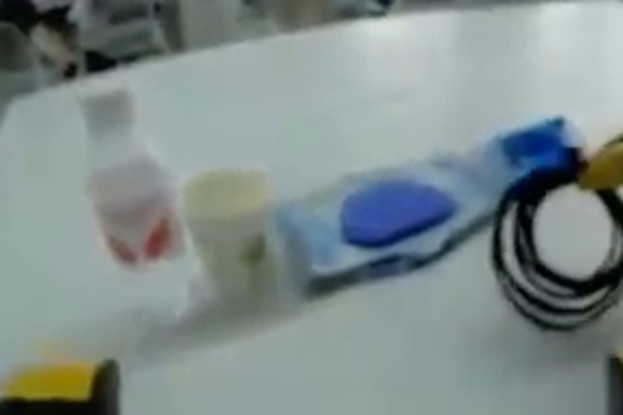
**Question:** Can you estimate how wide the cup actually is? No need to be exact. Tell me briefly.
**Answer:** The cup: about 6 centimeters.

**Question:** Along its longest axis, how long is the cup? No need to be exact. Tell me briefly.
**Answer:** Around 10 centimeters long.

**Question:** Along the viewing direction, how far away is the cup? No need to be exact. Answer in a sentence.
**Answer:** It's about 32 centimeters away.

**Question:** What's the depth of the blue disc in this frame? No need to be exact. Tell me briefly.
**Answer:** Maybe 41 centimeters.

